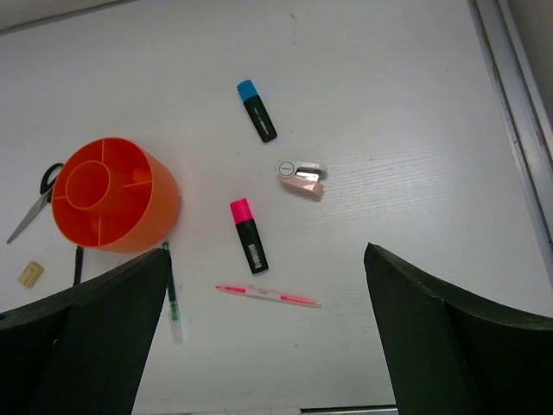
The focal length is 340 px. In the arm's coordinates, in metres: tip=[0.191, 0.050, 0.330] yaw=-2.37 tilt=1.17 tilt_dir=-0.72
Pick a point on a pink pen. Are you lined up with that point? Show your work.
Pink pen: at (248, 291)
Where the gripper would land if it went straight down: (322, 291)
Gap right in the image: about -0.098 m
Gap up in the image: about 0.002 m
Image right, in the arm's axes = (cos(yaw), sin(yaw)) = (cos(-2.37), sin(-2.37)) = (-0.717, -0.697)
Image up, in the arm's axes = (-sin(yaw), cos(yaw)) = (0.697, -0.717)
Move = gap right * image right + gap up * image up = -0.098 * (-0.717, -0.697) + 0.002 * (0.697, -0.717) = (0.072, 0.067) m
New position = tip + move = (0.191, 0.050) + (0.072, 0.067) = (0.263, 0.117) m
Length of the move = sqrt(0.072^2 + 0.067^2) = 0.098 m
Lined up (within 0.02 m)? 0.098 >= 0.02, so no
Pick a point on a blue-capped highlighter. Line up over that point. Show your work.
Blue-capped highlighter: at (254, 105)
Where the gripper would land if it went straight down: (322, 291)
Gap right in the image: about -0.086 m
Gap up in the image: about 0.272 m
Image right, in the arm's axes = (cos(yaw), sin(yaw)) = (cos(-2.37), sin(-2.37)) = (-0.717, -0.697)
Image up, in the arm's axes = (-sin(yaw), cos(yaw)) = (0.697, -0.717)
Move = gap right * image right + gap up * image up = -0.086 * (-0.717, -0.697) + 0.272 * (0.697, -0.717) = (0.251, -0.135) m
New position = tip + move = (0.191, 0.050) + (0.251, -0.135) = (0.442, -0.085) m
Length of the move = sqrt(0.251^2 + (-0.135)^2) = 0.285 m
Lined up before the move (within 0.02 m)? 0.285 >= 0.02, so no
